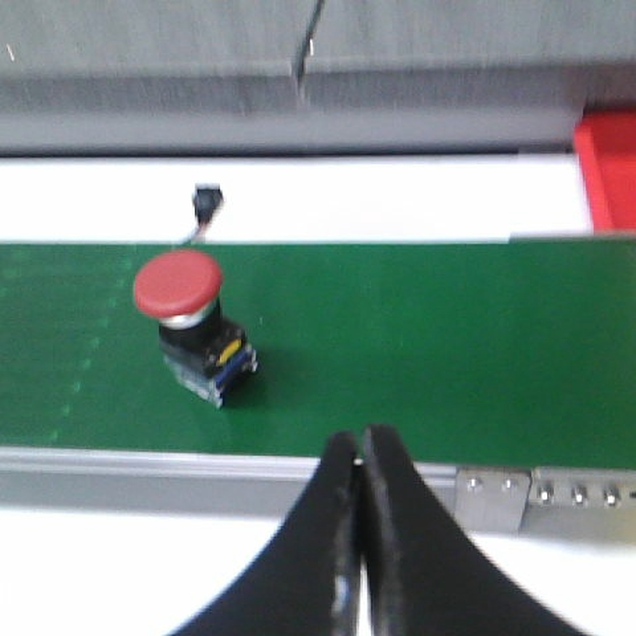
**Question:** In the camera's view, would moving the gripper a little to the left bring it sideways nearer to the red button at column 179, row 281?
(1) yes
(2) no
**Answer:** (1)

**Question:** Which half of the photo would a careless crop have to discard to lose the red button at column 179, row 281, right or left?
(1) left
(2) right
**Answer:** (1)

